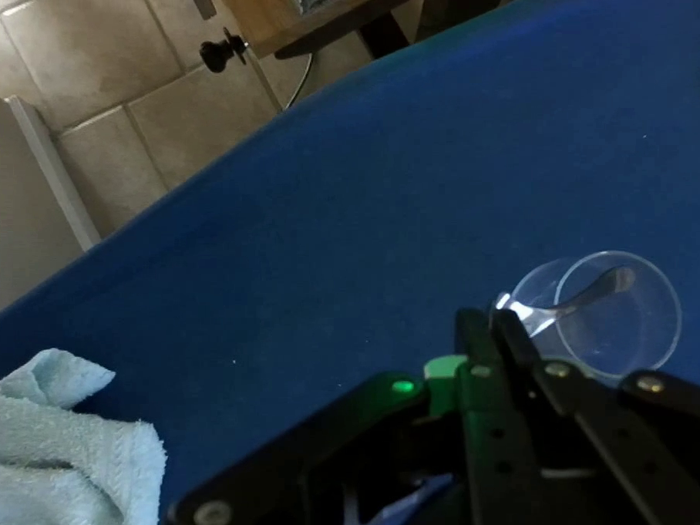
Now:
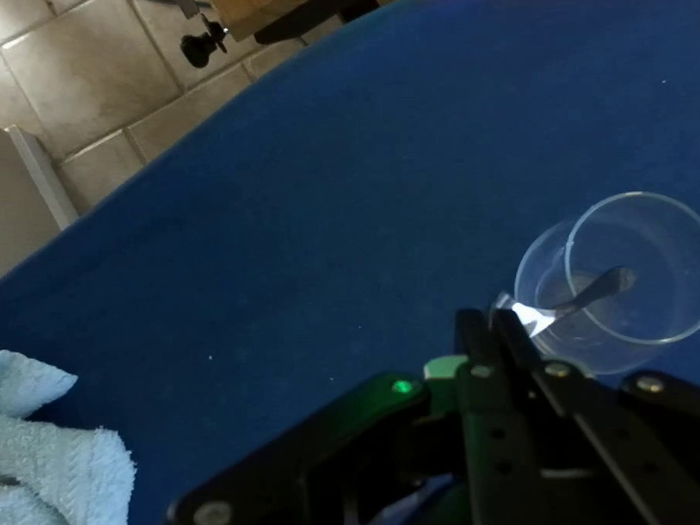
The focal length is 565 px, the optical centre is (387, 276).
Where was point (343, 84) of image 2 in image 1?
[362, 122]
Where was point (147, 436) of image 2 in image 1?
[176, 429]
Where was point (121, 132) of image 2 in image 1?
[121, 109]
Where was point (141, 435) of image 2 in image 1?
[171, 427]
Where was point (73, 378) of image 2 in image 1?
[112, 374]
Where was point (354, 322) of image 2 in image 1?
[361, 337]
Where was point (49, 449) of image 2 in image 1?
[98, 439]
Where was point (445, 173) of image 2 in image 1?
[448, 208]
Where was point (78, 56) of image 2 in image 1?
[80, 29]
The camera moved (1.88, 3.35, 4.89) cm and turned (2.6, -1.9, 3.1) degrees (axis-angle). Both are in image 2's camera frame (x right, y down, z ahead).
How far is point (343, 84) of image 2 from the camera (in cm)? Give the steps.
Match in image 1: (362, 122)
Lens distortion: small
With the camera's turn undone = (362, 122) rotated by (-2.6, 1.9, -3.1) degrees = (373, 150)
Parallax in y = 150 − 84 = 66 px
Pixels from centre = 150 − 276 = -126 px
Depth = (focal length × move down − pixels from centre × move ahead) / parallax = (565 × 3.35 − (-126) × 4.89) / 66 = (1892.75 − (-616.14)) / 66 = 2508.89 / 66 = 38.0 cm
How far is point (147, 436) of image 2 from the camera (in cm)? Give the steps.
Match in image 1: (176, 429)
Lens distortion: small
With the camera's turn undone = (176, 429) rotated by (-2.6, 1.9, -3.1) degrees = (204, 466)
Parallax in x = 204 − 147 = 57 px
Pixels from centre = 204 − 387 = -183 px
Depth = (focal length × move right − pixels from centre × move ahead) / parallax = (565 × 1.88 − (-183) × 4.89) / 57 = (1062.2 − (-894.87)) / 57 = 1957.07 / 57 = 34.3 cm
